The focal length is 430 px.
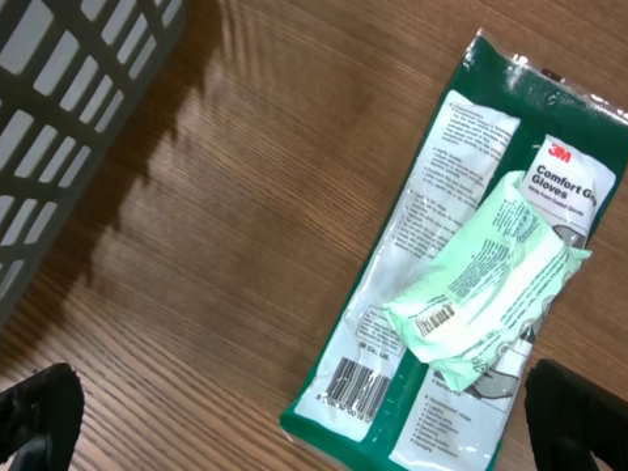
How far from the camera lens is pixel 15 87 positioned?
6.49 inches

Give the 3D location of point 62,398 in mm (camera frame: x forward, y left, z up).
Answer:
(81, 49, -32)

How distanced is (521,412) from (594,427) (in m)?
0.02

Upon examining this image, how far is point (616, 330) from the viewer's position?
29.9 centimetres

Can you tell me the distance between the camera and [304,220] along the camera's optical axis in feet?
0.95

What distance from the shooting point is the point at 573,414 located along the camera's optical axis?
7.6 centimetres

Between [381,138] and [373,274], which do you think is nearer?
[373,274]

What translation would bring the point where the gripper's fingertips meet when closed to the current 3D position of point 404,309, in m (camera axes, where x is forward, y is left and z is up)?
(0.154, -0.056, -0.009)

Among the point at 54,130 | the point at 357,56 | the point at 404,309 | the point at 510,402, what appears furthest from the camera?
the point at 357,56

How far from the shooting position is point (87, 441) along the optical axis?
0.902 feet

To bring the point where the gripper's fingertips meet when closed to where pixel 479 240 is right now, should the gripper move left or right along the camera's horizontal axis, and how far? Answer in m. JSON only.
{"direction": "right", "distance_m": 0.100}

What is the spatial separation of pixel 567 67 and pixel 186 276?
309mm

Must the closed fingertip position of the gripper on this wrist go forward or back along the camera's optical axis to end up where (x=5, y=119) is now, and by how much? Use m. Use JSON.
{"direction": "forward", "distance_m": 0.075}

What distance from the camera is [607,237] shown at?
0.991 feet

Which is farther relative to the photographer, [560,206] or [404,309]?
[560,206]

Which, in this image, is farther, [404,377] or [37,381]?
[404,377]

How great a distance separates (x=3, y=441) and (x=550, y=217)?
30.5 centimetres

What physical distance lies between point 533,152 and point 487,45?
85 mm

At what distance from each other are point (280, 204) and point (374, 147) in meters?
0.08

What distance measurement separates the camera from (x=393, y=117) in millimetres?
298

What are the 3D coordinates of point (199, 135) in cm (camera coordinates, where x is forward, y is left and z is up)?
(29.0, 7.9, 6.9)

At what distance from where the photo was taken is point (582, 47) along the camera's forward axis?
310 mm

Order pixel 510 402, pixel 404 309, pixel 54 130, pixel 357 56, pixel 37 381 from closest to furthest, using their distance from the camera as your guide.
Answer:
pixel 37 381
pixel 54 130
pixel 404 309
pixel 510 402
pixel 357 56

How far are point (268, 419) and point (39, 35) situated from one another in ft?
0.81

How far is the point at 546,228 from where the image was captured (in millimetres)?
252

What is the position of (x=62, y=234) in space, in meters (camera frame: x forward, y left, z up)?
(0.281, 0.170, 0.000)

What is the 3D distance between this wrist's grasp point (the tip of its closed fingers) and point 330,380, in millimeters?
183
